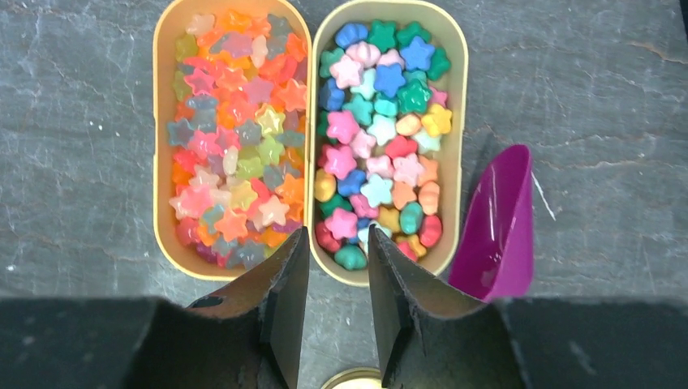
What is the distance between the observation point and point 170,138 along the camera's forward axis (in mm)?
240

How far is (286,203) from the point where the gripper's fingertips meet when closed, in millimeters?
101

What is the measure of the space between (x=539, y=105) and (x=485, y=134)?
4.8 centimetres

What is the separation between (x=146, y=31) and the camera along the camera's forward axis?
0.858 ft

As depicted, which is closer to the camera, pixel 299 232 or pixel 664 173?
pixel 299 232

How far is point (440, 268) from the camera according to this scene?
0.780 ft

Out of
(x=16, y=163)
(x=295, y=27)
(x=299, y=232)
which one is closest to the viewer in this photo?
(x=299, y=232)

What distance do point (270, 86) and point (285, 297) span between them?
0.19m

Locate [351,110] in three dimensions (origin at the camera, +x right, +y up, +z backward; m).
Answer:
(0.007, 0.061, -0.250)

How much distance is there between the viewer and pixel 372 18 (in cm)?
24.5

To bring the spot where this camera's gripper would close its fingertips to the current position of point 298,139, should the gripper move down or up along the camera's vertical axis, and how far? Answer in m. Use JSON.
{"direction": "up", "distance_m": 0.055}

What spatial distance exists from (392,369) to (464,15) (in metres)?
0.27

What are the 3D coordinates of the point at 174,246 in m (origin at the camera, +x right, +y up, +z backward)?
(-0.115, -0.035, -0.239)

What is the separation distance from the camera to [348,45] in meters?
0.25

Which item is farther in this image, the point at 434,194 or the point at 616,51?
the point at 616,51

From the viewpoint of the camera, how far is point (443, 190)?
10.14 inches

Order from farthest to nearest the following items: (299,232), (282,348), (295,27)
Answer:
(295,27) > (299,232) > (282,348)

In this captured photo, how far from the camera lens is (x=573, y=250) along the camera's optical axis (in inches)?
11.21

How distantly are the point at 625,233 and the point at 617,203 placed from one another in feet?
0.09

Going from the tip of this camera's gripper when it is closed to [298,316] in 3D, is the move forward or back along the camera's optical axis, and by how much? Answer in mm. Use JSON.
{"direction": "back", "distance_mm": 29}

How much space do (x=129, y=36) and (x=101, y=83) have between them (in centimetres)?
4.1

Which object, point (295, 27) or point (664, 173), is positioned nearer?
point (295, 27)

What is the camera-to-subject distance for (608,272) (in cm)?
28.7

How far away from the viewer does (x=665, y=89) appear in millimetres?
277

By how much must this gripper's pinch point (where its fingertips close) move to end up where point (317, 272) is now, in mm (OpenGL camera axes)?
(-18, -45, -130)

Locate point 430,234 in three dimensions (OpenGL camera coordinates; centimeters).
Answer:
(6.4, -2.8, -25.6)

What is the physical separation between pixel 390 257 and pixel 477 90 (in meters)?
0.21
